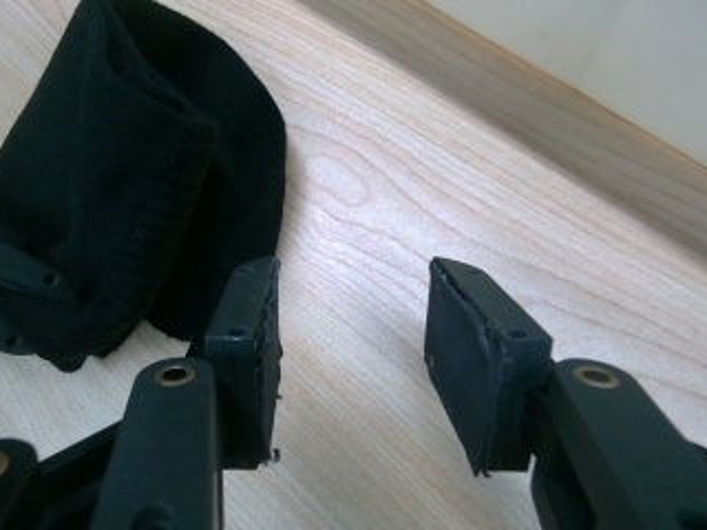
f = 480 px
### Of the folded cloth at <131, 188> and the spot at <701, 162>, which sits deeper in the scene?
Looks like the spot at <701, 162>.

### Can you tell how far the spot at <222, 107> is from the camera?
The spot at <222, 107> sits about 14.2 centimetres away.

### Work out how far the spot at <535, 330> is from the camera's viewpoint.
Around 7.1 centimetres.

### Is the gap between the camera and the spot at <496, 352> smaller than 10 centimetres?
yes

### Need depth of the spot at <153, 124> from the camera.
I'd estimate 10.4 centimetres.

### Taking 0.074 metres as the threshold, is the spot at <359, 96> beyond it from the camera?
yes

